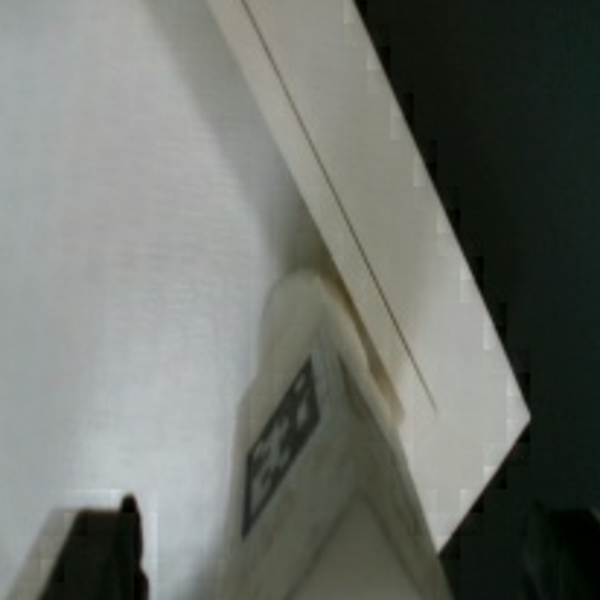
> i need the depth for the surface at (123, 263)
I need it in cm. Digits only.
14.6
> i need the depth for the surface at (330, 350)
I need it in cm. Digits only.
9.8
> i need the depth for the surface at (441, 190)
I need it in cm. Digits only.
15.0
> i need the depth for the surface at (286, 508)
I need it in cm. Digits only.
7.7
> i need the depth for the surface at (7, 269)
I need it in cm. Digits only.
14.4
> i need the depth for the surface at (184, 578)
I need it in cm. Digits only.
16.3
